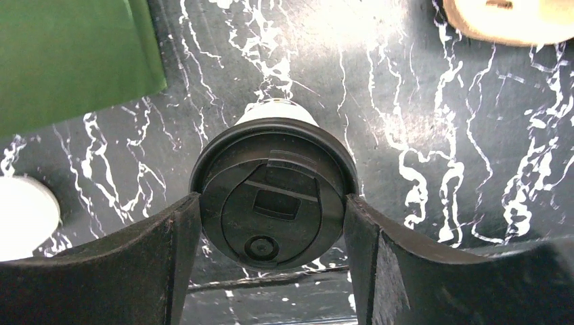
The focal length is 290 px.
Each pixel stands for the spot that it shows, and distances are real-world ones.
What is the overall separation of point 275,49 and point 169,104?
129mm

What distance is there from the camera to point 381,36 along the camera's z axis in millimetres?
275

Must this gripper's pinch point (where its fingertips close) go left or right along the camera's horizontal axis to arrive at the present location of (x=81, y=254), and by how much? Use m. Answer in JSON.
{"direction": "left", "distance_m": 0.044}

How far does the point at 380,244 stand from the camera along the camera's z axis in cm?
9.2

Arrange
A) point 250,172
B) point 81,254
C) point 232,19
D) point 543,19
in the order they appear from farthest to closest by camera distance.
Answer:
point 232,19 → point 543,19 → point 250,172 → point 81,254

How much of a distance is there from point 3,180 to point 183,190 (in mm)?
206

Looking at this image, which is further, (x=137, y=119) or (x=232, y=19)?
(x=137, y=119)

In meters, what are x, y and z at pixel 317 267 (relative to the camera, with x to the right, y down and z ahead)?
(0.038, 0.127, 0.364)

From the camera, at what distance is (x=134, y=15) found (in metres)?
0.247

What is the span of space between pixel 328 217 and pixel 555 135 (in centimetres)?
29.2

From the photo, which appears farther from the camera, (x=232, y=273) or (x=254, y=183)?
(x=232, y=273)

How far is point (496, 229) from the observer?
326 mm

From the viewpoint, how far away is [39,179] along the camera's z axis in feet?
1.187

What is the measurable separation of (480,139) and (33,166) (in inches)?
20.22

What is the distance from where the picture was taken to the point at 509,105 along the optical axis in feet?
0.930

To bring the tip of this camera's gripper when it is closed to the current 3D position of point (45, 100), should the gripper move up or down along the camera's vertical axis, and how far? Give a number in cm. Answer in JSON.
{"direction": "up", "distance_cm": 5.5}

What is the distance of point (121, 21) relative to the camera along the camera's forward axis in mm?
228

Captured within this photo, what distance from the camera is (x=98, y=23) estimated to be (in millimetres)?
203

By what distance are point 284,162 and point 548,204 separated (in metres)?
0.339

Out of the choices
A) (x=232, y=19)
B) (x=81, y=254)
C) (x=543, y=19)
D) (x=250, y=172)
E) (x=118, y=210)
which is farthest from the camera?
(x=118, y=210)

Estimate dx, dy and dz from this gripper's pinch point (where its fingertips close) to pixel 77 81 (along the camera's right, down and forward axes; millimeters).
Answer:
(-128, -72, 38)

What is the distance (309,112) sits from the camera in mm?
304

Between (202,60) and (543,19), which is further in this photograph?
(202,60)

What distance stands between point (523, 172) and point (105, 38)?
401mm

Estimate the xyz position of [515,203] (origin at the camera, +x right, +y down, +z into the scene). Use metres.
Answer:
(0.247, 0.041, 0.314)

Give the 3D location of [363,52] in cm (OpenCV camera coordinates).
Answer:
(7.3, -10.9, 28.1)

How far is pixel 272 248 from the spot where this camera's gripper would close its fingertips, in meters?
0.025
